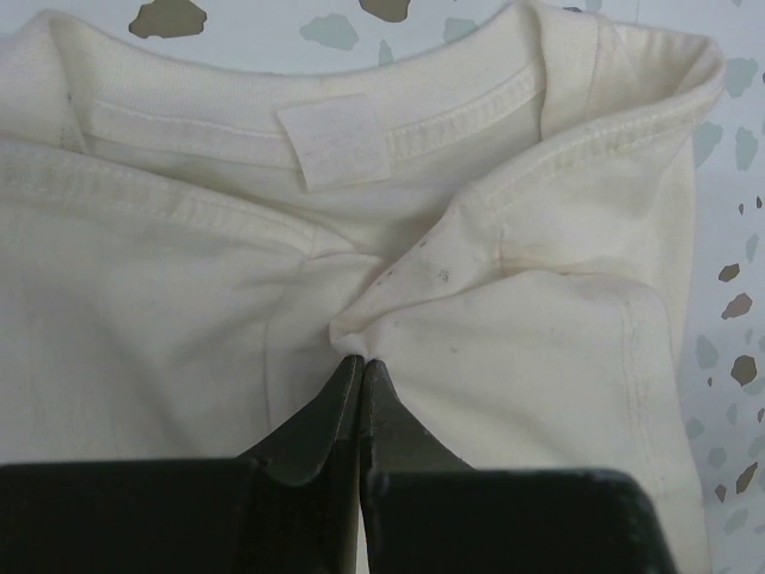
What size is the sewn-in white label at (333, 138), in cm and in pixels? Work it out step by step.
Real size ≈ 2.7 cm
Edges: (326, 101), (344, 186)
Size in the image = √((344 − 326)² + (186 − 101)²) = 87 px
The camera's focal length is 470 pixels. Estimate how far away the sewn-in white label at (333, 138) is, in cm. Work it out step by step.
Depth = focal length × real size ÷ size in the image = 470 × 2.7 ÷ 87 = 14.6 cm
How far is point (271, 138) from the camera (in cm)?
13.7
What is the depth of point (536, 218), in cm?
16.5
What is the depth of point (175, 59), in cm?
12.8
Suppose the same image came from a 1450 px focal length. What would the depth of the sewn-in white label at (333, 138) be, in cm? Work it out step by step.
Depth = focal length × real size ÷ size in the image = 1450 × 2.7 ÷ 87 = 45.0 cm
